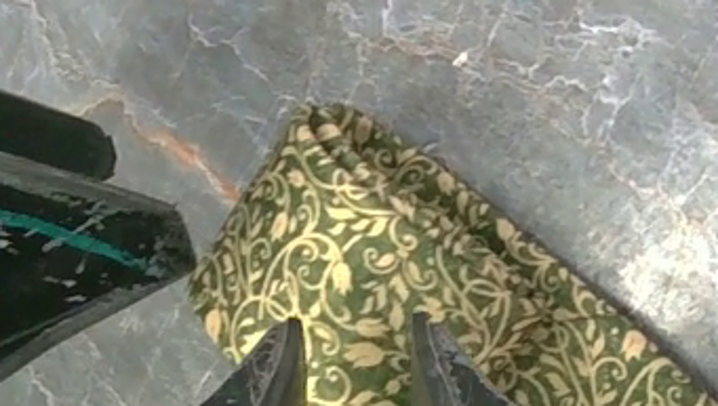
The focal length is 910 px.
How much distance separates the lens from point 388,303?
0.16m

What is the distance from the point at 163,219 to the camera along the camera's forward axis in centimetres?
15.7

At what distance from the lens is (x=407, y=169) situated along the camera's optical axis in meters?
0.19

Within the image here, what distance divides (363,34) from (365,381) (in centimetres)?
9.0

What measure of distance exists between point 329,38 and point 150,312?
0.09 metres

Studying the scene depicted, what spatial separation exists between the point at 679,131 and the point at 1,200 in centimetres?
12.0

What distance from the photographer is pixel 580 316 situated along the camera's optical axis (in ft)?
0.57

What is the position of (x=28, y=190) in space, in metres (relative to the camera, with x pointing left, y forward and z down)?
(0.052, 0.143, -0.002)

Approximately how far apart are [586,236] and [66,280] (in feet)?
0.32

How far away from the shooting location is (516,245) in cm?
18.3

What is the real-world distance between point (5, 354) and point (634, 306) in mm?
113

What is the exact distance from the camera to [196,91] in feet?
0.80

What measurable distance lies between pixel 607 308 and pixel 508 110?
47mm

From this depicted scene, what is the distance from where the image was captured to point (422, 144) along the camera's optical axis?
7.98 inches

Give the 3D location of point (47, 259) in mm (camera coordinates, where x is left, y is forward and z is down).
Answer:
(51, 148, 9)

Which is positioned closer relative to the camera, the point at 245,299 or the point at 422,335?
the point at 422,335

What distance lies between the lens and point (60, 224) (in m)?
0.15

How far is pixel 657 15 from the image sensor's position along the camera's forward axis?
0.18 m

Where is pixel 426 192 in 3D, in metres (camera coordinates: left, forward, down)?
(-0.014, 0.190, -0.002)
